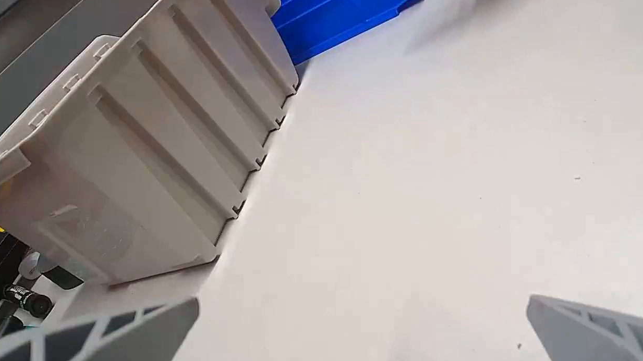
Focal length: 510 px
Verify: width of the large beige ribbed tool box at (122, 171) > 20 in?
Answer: No.
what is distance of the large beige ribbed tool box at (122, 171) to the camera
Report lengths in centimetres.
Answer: That's 26.2 cm.
